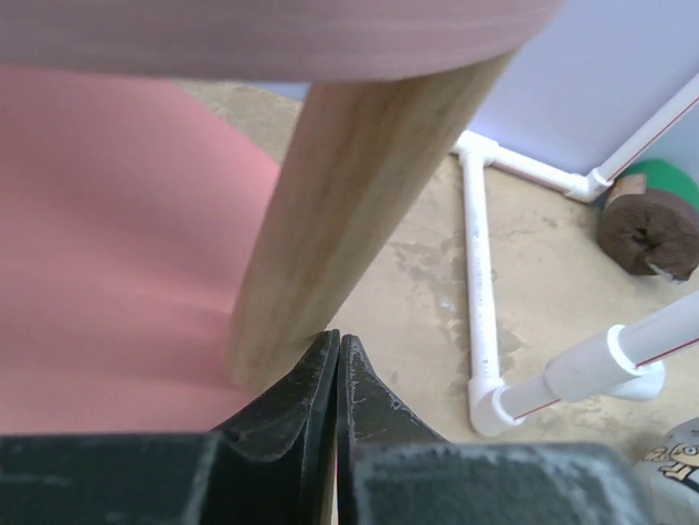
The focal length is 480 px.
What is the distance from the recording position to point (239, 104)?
54.7 centimetres

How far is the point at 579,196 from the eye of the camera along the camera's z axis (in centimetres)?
66.4

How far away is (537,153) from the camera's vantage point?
2.131 ft

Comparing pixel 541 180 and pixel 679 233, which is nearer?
pixel 679 233

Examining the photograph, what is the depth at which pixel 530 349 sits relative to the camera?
495mm

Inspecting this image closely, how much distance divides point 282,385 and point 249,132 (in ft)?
1.548

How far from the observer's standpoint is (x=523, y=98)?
58.5 cm

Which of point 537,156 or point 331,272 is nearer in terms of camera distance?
point 331,272

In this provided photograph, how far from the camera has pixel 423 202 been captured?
56.3 centimetres

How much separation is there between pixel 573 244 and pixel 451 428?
1.114 ft

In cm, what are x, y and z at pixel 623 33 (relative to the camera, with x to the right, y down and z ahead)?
(29.9, -24.9, 50.5)

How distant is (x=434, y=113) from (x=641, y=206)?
60.8 centimetres

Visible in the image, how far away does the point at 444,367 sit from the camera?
1.466ft

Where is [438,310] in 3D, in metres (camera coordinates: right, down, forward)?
(0.092, 0.048, 0.483)

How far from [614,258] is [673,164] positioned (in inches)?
6.12

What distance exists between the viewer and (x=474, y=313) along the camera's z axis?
0.476m

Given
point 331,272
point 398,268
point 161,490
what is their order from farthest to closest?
point 398,268 > point 331,272 > point 161,490

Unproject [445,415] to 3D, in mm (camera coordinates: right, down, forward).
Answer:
(86, 135, 419)

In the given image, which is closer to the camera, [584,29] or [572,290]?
[584,29]

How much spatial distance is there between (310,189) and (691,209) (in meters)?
0.640

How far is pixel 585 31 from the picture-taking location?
0.507 meters

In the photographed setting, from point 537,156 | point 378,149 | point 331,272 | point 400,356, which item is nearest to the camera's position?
point 378,149

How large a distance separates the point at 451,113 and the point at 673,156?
0.702 meters
